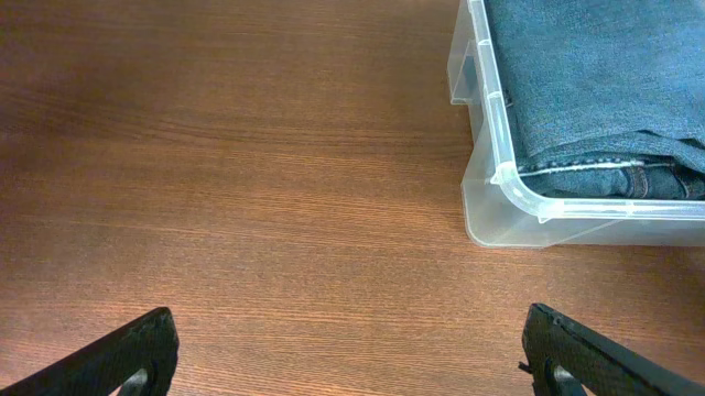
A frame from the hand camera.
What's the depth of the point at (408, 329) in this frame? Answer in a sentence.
The depth is 30.8 centimetres.
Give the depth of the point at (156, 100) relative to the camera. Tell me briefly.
Around 40.9 centimetres.
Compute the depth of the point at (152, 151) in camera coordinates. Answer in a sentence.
I'd say 38.1 centimetres.
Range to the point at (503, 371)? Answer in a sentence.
The camera is 29.5 centimetres from the point at (503, 371).
